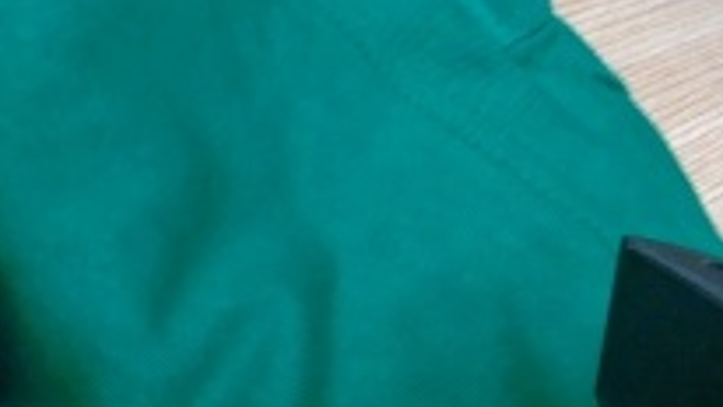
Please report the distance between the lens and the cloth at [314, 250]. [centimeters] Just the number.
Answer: 11.1
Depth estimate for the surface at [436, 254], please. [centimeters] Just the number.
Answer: 11.8
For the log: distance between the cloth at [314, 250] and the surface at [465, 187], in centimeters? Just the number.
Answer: 3.0
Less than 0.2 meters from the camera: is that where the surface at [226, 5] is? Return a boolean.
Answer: True
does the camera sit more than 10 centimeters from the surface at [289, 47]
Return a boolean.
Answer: True
